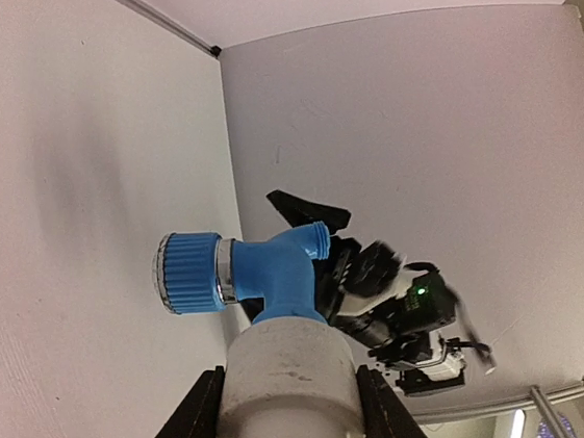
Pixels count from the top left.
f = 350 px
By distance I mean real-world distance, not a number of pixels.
Question: Estimate the distance that separates the point at x=199, y=75 and the point at x=93, y=159.
Answer: 392 mm

Question: Estimate the distance that separates the point at x=361, y=379 and the point at x=309, y=318.
Answer: 26 mm

Question: Estimate the distance that separates the point at x=111, y=132 and the point at x=99, y=321.
Answer: 257 mm

Question: Please identify which of the point at x=361, y=379 and the point at x=429, y=51 is nearest the camera.
Answer: the point at x=361, y=379

Question: How far back from the lens is the point at x=309, y=318?
Answer: 107 mm

Question: For my depth test, please say which of the point at x=99, y=321 and the point at x=199, y=75 is the farther object.
Answer: the point at x=199, y=75

Question: How far off is the point at x=111, y=132 from whoever took this picture?
Answer: 445 mm

Question: Camera-to-point at x=93, y=159 range?
Answer: 407 mm

